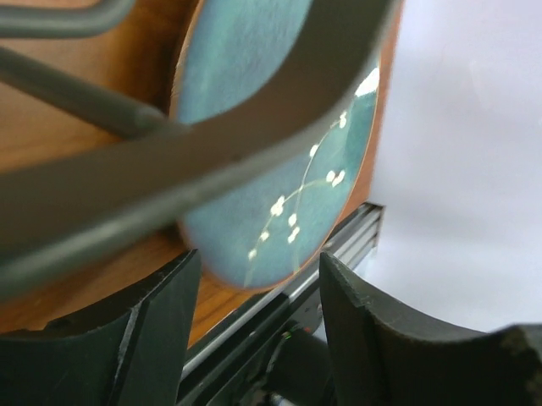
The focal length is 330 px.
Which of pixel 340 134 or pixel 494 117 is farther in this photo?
pixel 494 117

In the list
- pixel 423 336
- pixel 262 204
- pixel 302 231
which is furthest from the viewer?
pixel 302 231

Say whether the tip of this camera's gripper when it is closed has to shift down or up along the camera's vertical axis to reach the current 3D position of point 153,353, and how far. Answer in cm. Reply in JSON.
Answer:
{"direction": "down", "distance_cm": 1.8}

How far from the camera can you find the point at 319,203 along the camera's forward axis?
0.903 feet

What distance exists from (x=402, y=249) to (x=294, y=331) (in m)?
0.289

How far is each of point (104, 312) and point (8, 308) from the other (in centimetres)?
6.6

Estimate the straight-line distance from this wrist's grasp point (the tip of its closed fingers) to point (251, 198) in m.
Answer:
0.069

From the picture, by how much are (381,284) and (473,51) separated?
1.226 feet

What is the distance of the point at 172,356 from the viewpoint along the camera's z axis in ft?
0.360

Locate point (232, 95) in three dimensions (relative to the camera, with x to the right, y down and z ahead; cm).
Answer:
(-2.2, -5.6, 16.8)

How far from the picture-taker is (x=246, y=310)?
0.910ft

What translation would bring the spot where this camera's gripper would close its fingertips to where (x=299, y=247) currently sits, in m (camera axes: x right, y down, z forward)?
(0.026, 0.008, 0.108)

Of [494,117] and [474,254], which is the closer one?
[494,117]

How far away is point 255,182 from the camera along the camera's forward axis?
0.683 ft

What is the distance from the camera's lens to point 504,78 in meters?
0.386

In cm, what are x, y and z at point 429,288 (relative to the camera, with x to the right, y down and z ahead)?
(24.5, 13.2, 52.5)

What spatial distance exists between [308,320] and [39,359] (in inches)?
13.56

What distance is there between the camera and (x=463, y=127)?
425mm

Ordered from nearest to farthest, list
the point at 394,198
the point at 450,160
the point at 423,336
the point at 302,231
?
the point at 423,336 → the point at 302,231 → the point at 450,160 → the point at 394,198

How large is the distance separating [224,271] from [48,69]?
0.391 ft

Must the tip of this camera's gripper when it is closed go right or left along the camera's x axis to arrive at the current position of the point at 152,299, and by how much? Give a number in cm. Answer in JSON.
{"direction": "left", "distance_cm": 2.7}

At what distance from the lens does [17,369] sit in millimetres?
47

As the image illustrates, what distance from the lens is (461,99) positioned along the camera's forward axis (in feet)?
1.366

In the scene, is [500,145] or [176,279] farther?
[500,145]

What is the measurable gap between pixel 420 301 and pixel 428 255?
0.087 metres

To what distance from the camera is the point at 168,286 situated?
0.106 meters

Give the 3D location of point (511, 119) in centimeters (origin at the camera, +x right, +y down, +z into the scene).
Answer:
(28.4, -10.5, 39.6)
